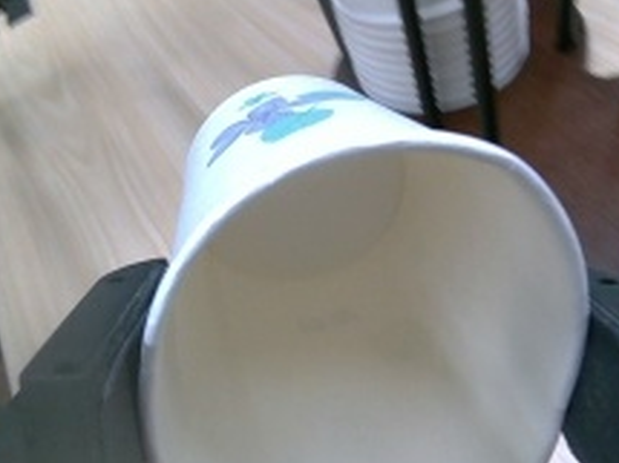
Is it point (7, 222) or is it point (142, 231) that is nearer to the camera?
point (142, 231)

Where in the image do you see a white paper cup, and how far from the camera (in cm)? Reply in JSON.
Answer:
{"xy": [358, 337], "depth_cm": 13.5}

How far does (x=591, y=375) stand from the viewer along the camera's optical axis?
0.277 feet

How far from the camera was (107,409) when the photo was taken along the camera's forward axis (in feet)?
0.220

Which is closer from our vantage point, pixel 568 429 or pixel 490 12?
pixel 568 429

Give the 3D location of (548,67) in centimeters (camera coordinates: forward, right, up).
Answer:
(25.2, 9.4, 6.5)

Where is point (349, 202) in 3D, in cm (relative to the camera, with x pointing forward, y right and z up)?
(14.4, 0.9, 0.6)

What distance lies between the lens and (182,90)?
344mm

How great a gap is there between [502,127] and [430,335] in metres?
0.141

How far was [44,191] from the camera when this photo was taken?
330 millimetres

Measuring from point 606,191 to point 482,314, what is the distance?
12.8 cm

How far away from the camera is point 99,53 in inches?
15.73

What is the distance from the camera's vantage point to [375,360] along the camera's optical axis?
12.6 centimetres

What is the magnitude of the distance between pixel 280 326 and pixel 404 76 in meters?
0.140

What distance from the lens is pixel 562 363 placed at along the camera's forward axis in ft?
0.288

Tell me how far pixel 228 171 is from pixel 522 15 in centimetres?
20.3

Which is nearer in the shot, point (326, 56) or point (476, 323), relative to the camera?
point (476, 323)

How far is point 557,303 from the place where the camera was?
87 mm
